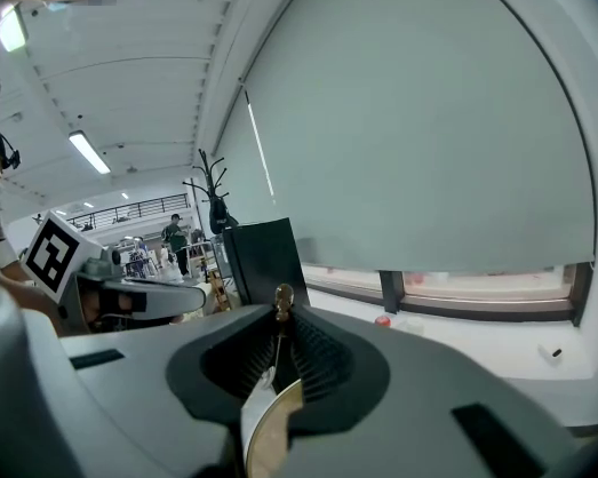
[INFO] the spoon at (282, 300) camera range: 10.8 cm
